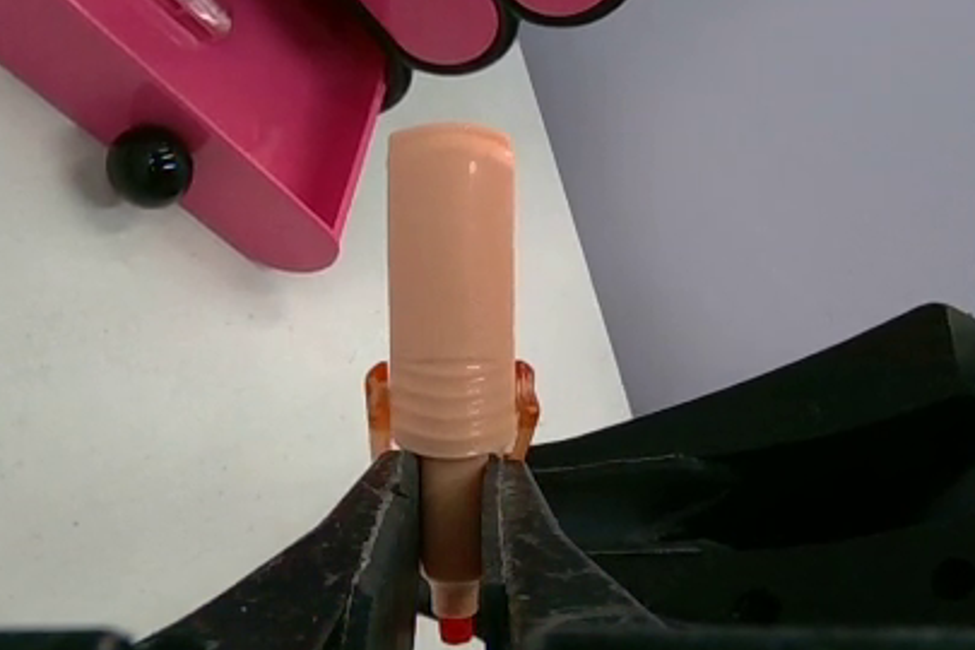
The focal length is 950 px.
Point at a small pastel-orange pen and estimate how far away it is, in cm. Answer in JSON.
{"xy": [461, 400], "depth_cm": 14.1}
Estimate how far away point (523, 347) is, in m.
0.618
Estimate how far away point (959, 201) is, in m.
0.661
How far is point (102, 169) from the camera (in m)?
0.356
